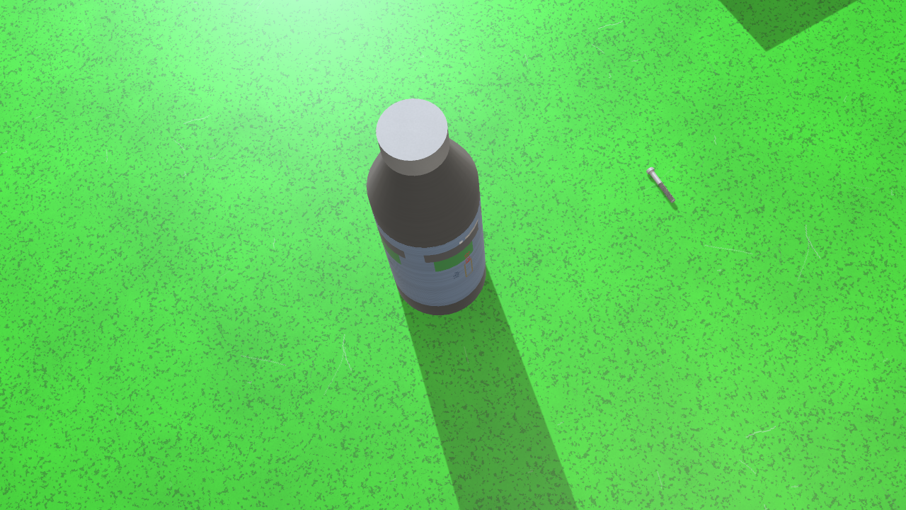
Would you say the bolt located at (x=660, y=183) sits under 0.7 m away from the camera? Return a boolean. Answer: true
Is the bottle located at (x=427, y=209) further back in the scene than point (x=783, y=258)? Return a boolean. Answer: false
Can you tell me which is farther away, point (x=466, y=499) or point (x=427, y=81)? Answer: point (x=427, y=81)
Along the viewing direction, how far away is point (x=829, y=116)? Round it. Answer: 0.55 m
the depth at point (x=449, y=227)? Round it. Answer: 0.42 m
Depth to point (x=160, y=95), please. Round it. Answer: 0.59 m
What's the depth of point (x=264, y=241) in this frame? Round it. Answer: 0.54 m
